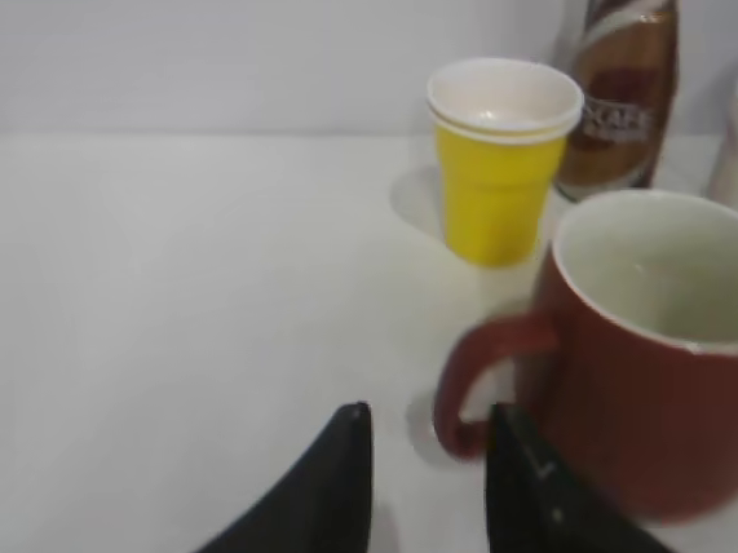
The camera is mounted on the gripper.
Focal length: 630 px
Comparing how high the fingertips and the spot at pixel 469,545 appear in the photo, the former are higher.
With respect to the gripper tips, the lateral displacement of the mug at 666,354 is 6.7 centimetres right.
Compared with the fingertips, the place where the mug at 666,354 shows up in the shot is higher.
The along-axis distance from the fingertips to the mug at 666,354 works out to 6.0 centimetres.
